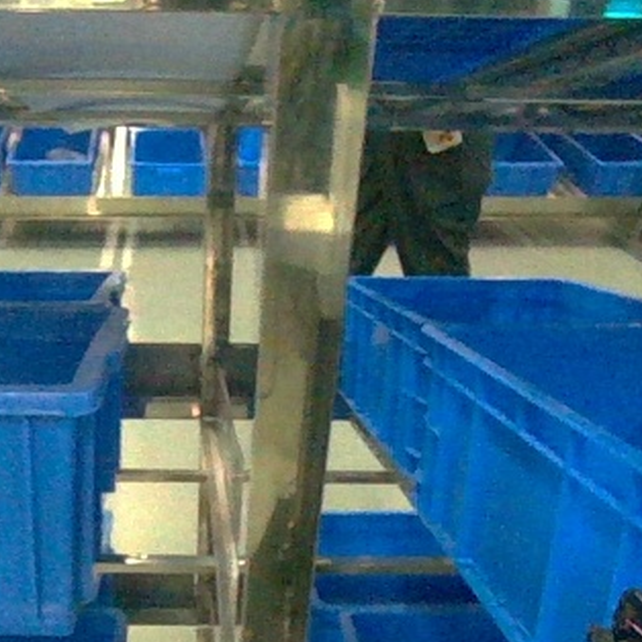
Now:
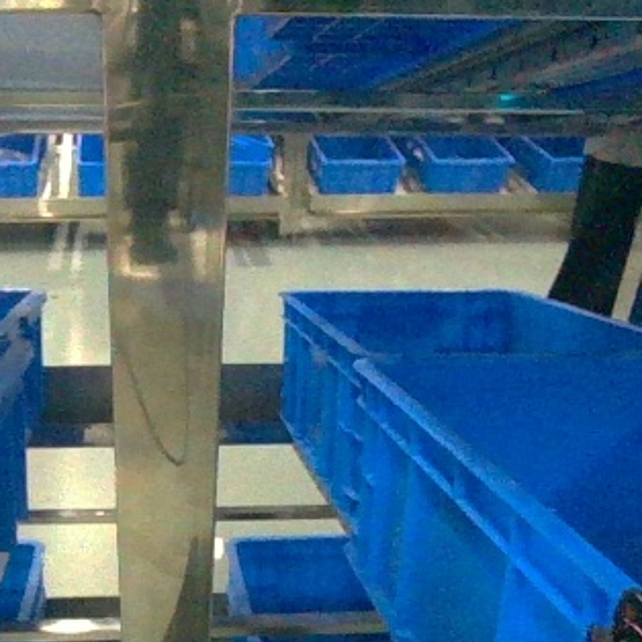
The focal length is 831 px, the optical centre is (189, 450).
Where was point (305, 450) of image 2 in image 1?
[365, 422]
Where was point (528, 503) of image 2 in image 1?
[583, 422]
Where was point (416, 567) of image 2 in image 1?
[477, 500]
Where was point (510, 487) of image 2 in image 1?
[567, 412]
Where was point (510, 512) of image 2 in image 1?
[567, 432]
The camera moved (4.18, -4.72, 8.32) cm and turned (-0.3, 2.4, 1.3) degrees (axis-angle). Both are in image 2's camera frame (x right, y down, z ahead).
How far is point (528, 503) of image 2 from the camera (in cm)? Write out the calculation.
Match in image 1: (583, 422)
Lens distortion: small
With the camera's turn undone = (583, 422) rotated by (0.3, -2.4, -1.3) degrees = (540, 410)
Disparity in y = 410 - 503 = -93 px
Pixels from centre = 410 - 450 = -40 px
Depth = (focal length · move down - pixels from centre · move ahead) / disparity = (831 · (-4.72) - (-40) · 8.32) / (-93) = (-3922.32 - (-332.8)) / (-93) = -3589.52 / (-93) = 38.6 cm
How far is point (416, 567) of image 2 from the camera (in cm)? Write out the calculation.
Match in image 1: (477, 500)
Lens distortion: small
With the camera's turn undone = (477, 500) rotated by (0.3, -2.4, -1.3) degrees = (439, 489)
Disparity in y = 489 - 567 = -78 px
Pixels from centre = 489 - 450 = 39 px
Depth = (focal length · move down - pixels from centre · move ahead) / disparity = (831 · (-4.72) - 39 · 8.32) / (-78) = (-3922.32 - 324.48) / (-78) = -4246.8 / (-78) = 54.4 cm
